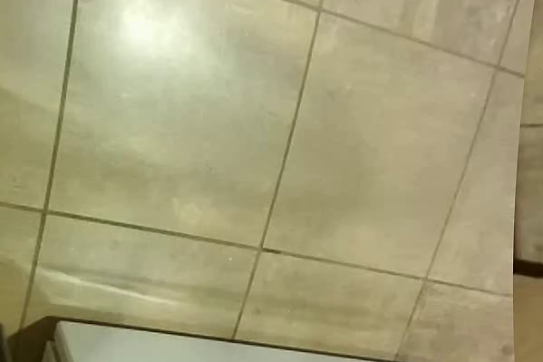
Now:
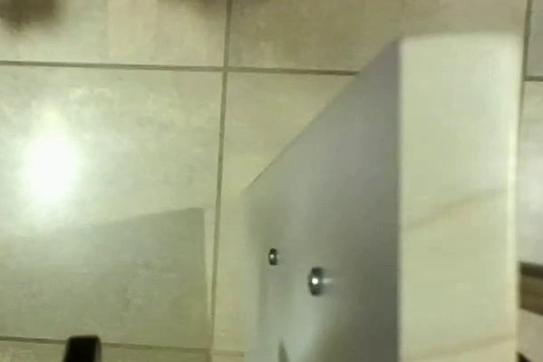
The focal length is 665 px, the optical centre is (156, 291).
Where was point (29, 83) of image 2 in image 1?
out of view
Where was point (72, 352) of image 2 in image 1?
on the gripper
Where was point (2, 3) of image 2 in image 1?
out of view
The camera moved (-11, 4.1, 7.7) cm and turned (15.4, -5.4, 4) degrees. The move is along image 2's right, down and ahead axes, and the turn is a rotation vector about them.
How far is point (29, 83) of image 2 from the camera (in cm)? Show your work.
Match in image 1: out of view, so can't triangulate
Depth by eye ≈ 84.5 cm
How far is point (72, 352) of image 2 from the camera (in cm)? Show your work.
Match in image 1: it moves with the camera, so can't triangulate
Depth by eye ≈ 14.4 cm
